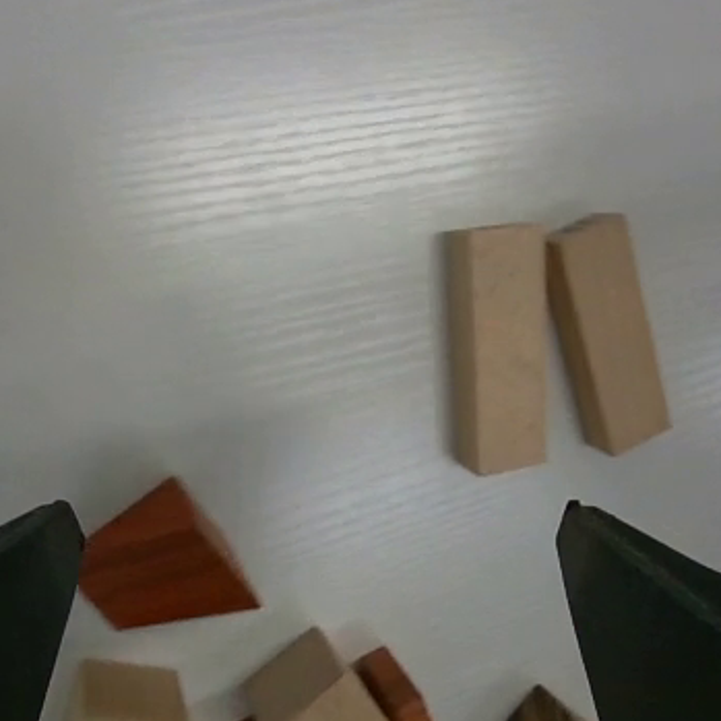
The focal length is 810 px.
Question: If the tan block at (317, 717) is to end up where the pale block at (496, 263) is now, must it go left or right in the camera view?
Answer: right

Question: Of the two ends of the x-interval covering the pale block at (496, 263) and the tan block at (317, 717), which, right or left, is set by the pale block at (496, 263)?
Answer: right

